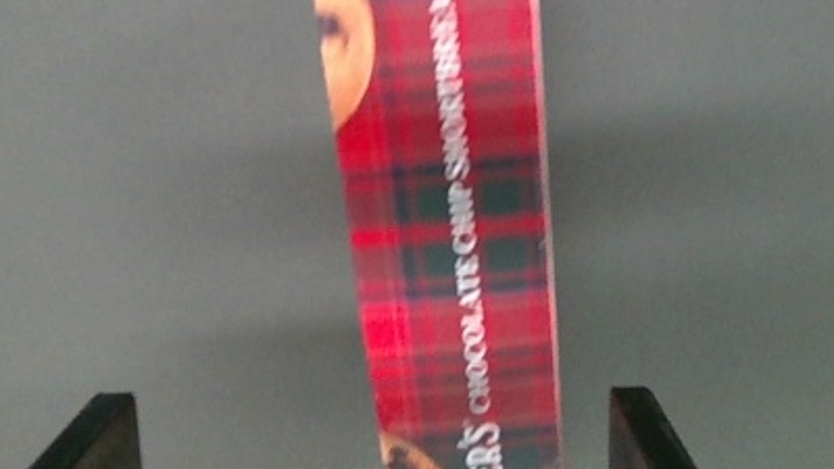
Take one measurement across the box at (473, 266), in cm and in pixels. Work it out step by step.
Real size ≈ 4.3 cm
Edges: (356, 273), (554, 262)
Size in pixels = √((554 - 356)² + (273 - 262)²) = 198 px
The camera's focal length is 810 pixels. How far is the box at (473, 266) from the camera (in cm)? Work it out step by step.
Depth = focal length · real size / size in pixels = 810 · 4.3 / 198 = 17.6 cm
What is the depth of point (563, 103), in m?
0.261
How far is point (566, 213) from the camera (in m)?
0.272
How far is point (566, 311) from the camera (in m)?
0.282
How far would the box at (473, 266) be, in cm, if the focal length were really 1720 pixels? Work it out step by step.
Depth = focal length · real size / size in pixels = 1720 · 4.3 / 198 = 37.4 cm
